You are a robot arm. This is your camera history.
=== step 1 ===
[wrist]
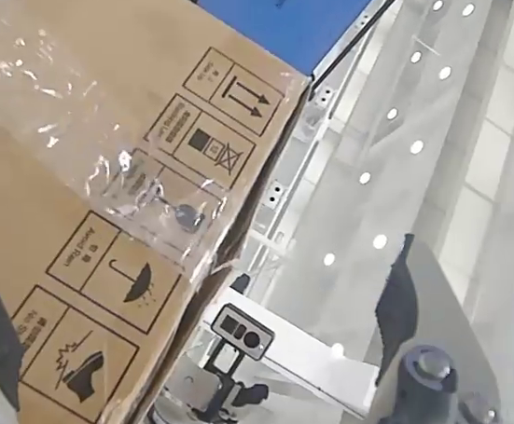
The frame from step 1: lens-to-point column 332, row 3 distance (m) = 2.64
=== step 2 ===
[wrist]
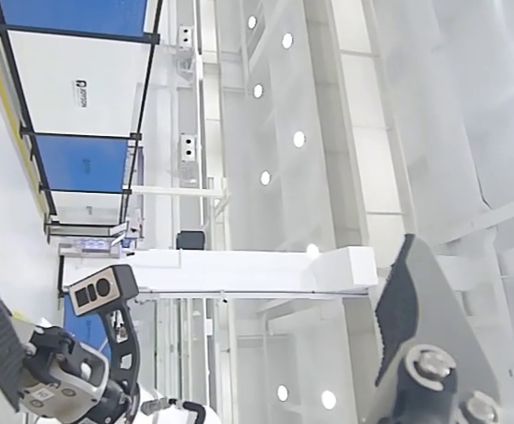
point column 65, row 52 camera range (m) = 3.12
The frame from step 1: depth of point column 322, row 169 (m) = 9.25
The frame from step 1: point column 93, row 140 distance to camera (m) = 0.19
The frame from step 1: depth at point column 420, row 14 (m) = 9.52
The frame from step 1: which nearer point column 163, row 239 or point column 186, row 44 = point column 163, row 239
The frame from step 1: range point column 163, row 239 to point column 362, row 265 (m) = 9.11
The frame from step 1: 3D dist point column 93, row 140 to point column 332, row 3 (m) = 2.76
